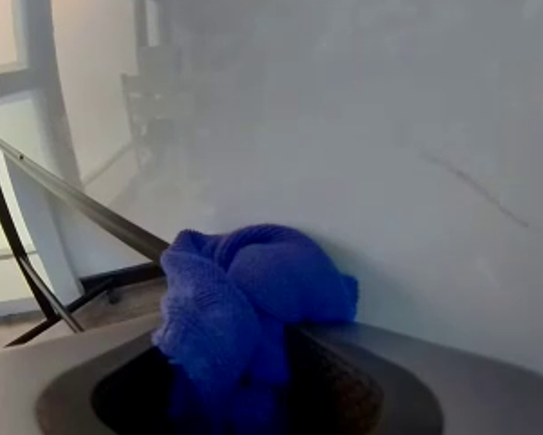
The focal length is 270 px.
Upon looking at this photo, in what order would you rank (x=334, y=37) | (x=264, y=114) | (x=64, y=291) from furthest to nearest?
1. (x=64, y=291)
2. (x=264, y=114)
3. (x=334, y=37)

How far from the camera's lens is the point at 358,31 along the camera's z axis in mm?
58

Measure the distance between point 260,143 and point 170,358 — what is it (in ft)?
0.241

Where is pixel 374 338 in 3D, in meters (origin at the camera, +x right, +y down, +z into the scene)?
(0.033, 0.040, 0.086)

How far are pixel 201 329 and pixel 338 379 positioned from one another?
43 millimetres

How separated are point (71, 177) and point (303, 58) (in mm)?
219

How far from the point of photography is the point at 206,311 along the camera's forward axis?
0.268 ft

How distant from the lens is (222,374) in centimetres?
7.9

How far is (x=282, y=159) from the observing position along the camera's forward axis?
8.8 cm

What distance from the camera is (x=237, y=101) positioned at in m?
0.085

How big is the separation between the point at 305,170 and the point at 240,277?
4.2 cm

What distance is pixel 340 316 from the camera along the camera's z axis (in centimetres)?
10.1

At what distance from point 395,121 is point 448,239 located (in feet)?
0.125

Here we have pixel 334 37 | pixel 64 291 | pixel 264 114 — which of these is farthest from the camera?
pixel 64 291

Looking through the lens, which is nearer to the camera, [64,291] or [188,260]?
[188,260]

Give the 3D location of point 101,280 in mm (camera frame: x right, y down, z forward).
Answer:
(-706, 288, 1028)

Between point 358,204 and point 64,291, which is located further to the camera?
point 64,291

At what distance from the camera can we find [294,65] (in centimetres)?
7.0

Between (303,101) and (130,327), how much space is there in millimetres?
91

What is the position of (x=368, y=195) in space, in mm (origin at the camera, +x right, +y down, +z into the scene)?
(29, -6, 81)

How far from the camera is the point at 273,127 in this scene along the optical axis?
0.083 metres

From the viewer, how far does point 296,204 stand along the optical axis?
9.5 cm

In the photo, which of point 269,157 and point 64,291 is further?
point 64,291
